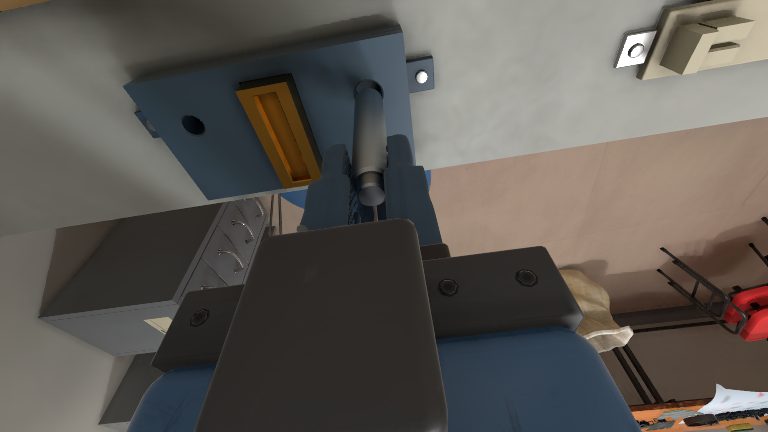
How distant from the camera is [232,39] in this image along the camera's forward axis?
21.4cm

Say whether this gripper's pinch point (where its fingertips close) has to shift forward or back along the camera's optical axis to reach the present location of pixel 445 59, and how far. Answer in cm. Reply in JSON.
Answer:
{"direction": "forward", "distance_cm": 7.4}

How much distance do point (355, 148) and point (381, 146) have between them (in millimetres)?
14

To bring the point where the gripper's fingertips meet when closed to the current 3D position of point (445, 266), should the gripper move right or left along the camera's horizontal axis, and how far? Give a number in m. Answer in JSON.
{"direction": "right", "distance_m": 0.022}

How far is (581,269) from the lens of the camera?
6.141ft

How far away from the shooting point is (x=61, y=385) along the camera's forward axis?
0.86 m

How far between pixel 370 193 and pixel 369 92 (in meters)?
0.10

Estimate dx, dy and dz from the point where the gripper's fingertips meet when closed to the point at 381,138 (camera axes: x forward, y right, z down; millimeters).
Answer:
(4, 6, -14)

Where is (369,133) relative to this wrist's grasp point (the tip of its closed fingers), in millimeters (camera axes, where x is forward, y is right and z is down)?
(3, -1, -16)

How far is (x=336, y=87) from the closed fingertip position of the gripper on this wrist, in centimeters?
9.5

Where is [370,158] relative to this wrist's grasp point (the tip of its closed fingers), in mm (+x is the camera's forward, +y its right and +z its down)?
(-14, 1, 0)

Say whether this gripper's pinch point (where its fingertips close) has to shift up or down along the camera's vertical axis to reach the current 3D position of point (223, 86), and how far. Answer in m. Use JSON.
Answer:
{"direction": "up", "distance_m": 0.065}

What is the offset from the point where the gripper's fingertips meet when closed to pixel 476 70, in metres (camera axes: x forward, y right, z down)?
(0.081, 0.081, -0.088)

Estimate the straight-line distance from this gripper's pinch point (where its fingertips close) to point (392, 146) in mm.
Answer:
22

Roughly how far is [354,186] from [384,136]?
0.04 meters

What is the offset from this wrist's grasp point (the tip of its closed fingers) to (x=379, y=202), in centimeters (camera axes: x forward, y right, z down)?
(-1.6, 0.5, 2.2)

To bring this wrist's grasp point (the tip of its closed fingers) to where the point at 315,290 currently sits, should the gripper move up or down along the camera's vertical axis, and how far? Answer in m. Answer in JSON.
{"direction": "down", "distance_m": 0.040}

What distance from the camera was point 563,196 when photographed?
143.9 cm

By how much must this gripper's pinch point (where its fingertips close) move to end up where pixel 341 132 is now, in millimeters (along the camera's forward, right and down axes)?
(86, -28, -40)

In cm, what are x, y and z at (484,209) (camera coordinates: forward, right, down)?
(147.4, 49.8, -3.2)
